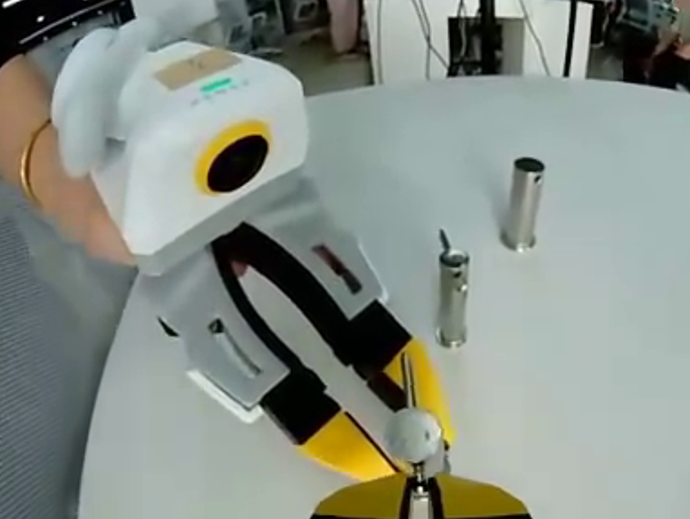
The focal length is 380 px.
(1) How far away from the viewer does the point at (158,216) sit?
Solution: ~10.5 cm
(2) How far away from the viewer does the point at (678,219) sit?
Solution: ~23.7 cm
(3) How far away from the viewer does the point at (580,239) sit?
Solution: ~24.2 cm
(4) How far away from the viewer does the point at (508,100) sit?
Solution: ~42.9 cm
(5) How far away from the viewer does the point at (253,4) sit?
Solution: ~385.5 cm
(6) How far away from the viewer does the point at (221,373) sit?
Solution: ~12.6 cm
